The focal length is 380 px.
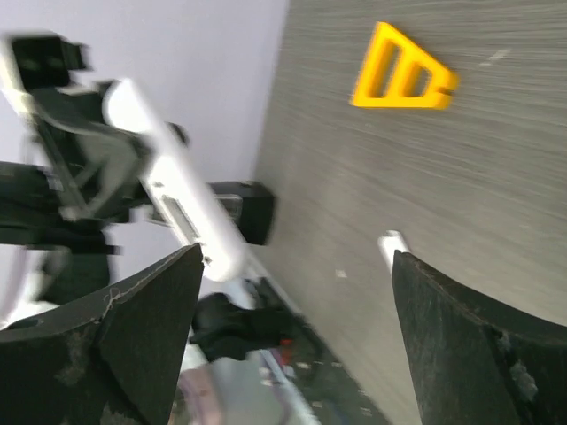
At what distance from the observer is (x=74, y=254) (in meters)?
0.371

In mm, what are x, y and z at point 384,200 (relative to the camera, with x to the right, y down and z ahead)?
(113, -13, 426)

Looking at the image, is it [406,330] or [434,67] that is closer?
[406,330]

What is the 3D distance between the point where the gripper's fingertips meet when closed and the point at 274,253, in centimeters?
50.2

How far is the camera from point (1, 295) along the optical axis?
0.698 m

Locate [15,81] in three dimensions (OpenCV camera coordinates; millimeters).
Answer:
(-199, -98, 293)

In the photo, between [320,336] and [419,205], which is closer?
[419,205]

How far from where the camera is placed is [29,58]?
11.60 inches

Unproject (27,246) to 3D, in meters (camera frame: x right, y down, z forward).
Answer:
(-0.231, 0.031, 0.355)

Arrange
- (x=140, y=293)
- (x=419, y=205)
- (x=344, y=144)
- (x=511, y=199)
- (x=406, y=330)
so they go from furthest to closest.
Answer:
1. (x=344, y=144)
2. (x=419, y=205)
3. (x=511, y=199)
4. (x=406, y=330)
5. (x=140, y=293)

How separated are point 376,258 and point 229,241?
251mm

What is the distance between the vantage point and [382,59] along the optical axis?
1.387 ft

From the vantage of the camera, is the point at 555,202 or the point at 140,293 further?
the point at 555,202

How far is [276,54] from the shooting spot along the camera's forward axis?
0.670 metres

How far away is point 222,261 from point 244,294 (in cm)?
50.0

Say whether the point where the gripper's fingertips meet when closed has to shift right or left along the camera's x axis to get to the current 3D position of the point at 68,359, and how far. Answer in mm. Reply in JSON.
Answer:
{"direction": "left", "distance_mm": 42}

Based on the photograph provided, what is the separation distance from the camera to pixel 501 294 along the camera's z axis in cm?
30.3

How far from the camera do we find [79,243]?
0.371 metres

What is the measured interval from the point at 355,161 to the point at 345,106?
79 millimetres

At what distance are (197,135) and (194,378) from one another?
0.538 m

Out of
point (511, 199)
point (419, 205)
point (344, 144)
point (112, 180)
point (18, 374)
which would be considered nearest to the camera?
point (18, 374)

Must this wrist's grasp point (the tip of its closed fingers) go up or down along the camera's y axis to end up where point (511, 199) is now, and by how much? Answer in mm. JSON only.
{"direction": "up", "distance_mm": 28}

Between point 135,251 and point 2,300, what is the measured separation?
0.232 meters

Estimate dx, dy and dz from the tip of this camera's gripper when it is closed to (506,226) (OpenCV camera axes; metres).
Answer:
(0.177, -0.006, 0.153)

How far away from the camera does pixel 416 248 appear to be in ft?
1.254

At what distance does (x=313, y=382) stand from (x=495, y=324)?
0.499 meters

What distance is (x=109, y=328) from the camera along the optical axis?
0.081 m
